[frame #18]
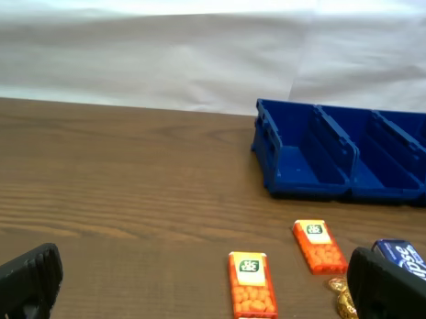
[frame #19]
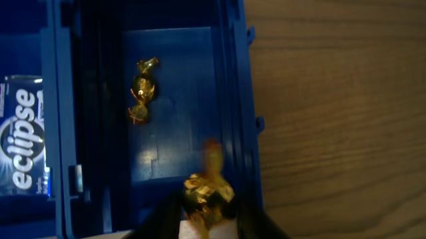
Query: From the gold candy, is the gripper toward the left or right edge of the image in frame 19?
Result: right
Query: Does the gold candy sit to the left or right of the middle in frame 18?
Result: right
